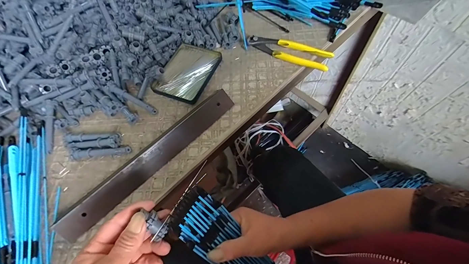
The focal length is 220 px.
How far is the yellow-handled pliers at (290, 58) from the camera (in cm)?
43.4
